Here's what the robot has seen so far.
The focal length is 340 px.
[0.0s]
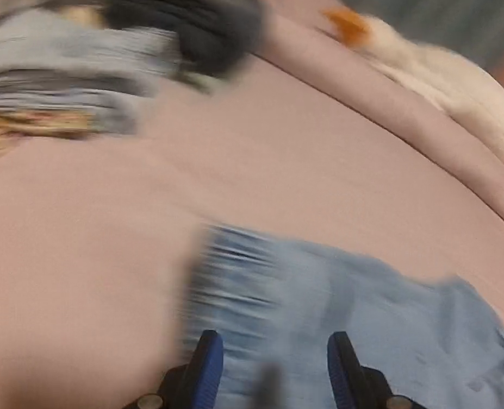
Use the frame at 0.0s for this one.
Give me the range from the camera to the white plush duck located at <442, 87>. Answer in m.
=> I'd say 0.672 meters.
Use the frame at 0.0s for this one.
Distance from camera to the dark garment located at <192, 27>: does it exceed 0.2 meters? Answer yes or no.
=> Yes
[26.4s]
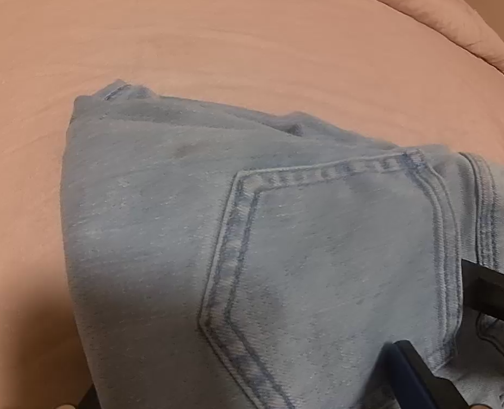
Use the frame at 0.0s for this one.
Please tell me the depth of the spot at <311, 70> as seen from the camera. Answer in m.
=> About 0.541 meters from the camera.
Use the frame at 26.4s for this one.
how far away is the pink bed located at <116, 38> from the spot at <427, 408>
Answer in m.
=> About 0.230 meters, straight-line.
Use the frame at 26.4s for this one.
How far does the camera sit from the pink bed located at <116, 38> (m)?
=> Its depth is about 0.176 meters.
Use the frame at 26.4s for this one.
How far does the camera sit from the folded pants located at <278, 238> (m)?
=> Around 0.109 meters.
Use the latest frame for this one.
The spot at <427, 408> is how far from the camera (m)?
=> About 0.067 meters.
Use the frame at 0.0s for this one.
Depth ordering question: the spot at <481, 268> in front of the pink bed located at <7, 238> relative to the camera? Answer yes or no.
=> No
